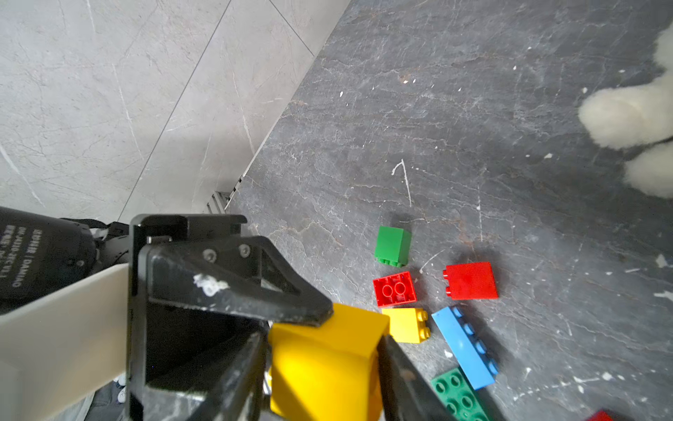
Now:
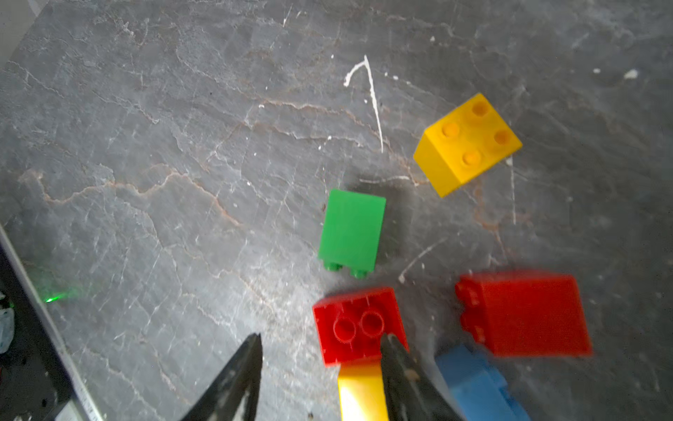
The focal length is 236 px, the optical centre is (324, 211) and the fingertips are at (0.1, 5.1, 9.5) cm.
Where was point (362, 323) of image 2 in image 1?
[395, 288]
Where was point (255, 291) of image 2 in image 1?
[348, 278]
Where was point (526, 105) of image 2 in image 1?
[487, 177]
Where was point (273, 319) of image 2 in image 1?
[357, 292]
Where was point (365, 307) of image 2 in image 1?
[397, 280]
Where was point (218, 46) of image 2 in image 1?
[333, 161]
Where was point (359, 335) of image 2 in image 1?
[394, 294]
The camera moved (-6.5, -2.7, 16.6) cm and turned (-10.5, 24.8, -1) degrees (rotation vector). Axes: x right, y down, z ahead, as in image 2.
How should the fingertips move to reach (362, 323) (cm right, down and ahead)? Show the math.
Same point in image 1: (395, 288)
Lens distortion: small
With the camera's turn undone = (395, 288) rotated by (10.5, -24.8, 1) degrees = (289, 240)
Shift in y = 240 - 323 = -83 px
Pixels from centre = 240 - 211 = 29 px
Depth = (focal length * move down - pixels from centre * move ahead) / shift = (236 * (-2.7) - 29 * 16.6) / (-83) = (-637.2 - 481.4) / (-83) = -1118.6 / (-83) = 13.5 cm
Right of the camera: about 2.2 cm
Down from the camera: about 6.0 cm
Offset = (right, down, depth) - fingertips = (2.2, 6.0, 13.5) - (0.1, 5.1, 9.5) = (2.1, 0.9, 4.0) cm
If I closed now, would that point be between the fingertips? no
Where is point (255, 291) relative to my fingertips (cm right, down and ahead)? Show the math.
Same point in image 1: (348, 278)
Lens distortion: small
With the camera's turn undone = (348, 278) rotated by (10.5, -24.8, 1) degrees = (243, 234)
Shift in y = 234 - 291 = -57 px
Pixels from centre = 234 - 211 = 23 px
Depth = (focal length * move down - pixels from centre * move ahead) / shift = (236 * (-2.7) - 23 * 16.6) / (-57) = (-637.2 - 381.8) / (-57) = -1019 / (-57) = 17.9 cm
Right of the camera: about -5.3 cm
Down from the camera: about 5.7 cm
Offset = (right, down, depth) - fingertips = (-5.3, 5.7, 17.9) - (0.1, 5.1, 9.5) = (-5.4, 0.6, 8.4) cm
If I closed now, would that point be between the fingertips? no
